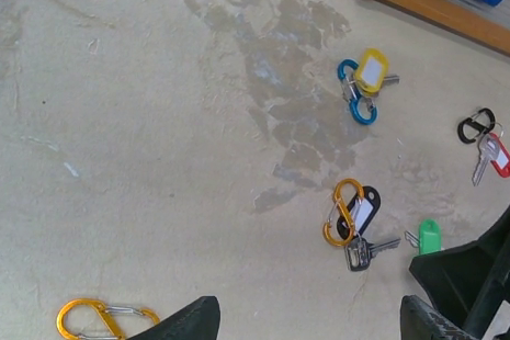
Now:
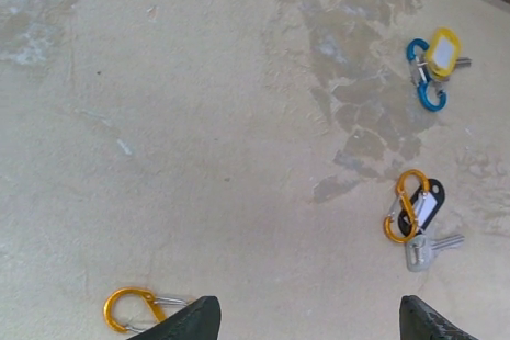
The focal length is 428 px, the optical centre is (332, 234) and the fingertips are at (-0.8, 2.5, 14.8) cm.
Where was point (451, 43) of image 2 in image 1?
[379, 62]
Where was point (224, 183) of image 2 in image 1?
[168, 199]
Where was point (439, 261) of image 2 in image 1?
[378, 261]
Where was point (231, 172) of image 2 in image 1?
[175, 188]
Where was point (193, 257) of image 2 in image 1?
[142, 268]
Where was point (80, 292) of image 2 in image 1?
[32, 305]
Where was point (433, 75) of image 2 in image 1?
[363, 91]
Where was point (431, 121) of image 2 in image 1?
[364, 133]
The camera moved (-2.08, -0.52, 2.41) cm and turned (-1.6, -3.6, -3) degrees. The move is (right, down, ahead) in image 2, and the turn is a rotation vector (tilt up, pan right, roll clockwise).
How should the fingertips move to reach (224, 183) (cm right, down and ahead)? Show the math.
Same point in image 1: (168, 199)
Lens distortion: small
Corrected for the turn = (168, 199) rotated by (1.6, 3.6, 3) degrees = (200, 180)
Parallax in x = 200 - 224 = -24 px
Pixels from centre = 200 - 332 = -132 px
Depth = (focal length · move right - pixels from centre · move ahead) / parallax = (428 · (-2.08) - (-132) · 2.41) / (-24) = (-890.24 - (-318.12)) / (-24) = -572.12 / (-24) = 23.8 cm
Right of the camera = (x - centre x) · depth / focal length = (224 - 332) · 23.8 / 428 = -6.0 cm
Down from the camera = (y - centre y) · depth / focal length = (183 - 234) · 23.8 / 428 = -2.8 cm
From the fingertips = (right, down, depth) - fingertips = (-6.0, -2.8, 23.8) - (-0.8, 2.5, 14.8) = (-5.2, -5.3, 9.0) cm
Would the fingertips close on that exact spot? no
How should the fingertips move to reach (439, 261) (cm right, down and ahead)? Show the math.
Same point in image 1: (378, 261)
Lens distortion: small
Corrected for the turn = (378, 261) rotated by (1.6, 3.6, 3) degrees = (404, 252)
Parallax in x = 404 - 439 = -35 px
Pixels from centre = 404 - 332 = 72 px
Depth = (focal length · move right - pixels from centre · move ahead) / parallax = (428 · (-2.08) - 72 · 2.41) / (-35) = (-890.24 - 173.52) / (-35) = -1063.76 / (-35) = 30.4 cm
Right of the camera = (x - centre x) · depth / focal length = (439 - 332) · 30.4 / 428 = 7.6 cm
Down from the camera = (y - centre y) · depth / focal length = (261 - 234) · 30.4 / 428 = 1.9 cm
From the fingertips = (right, down, depth) - fingertips = (7.6, 1.9, 30.4) - (-0.8, 2.5, 14.8) = (8.4, -0.6, 15.6) cm
Would the fingertips close on that exact spot? no
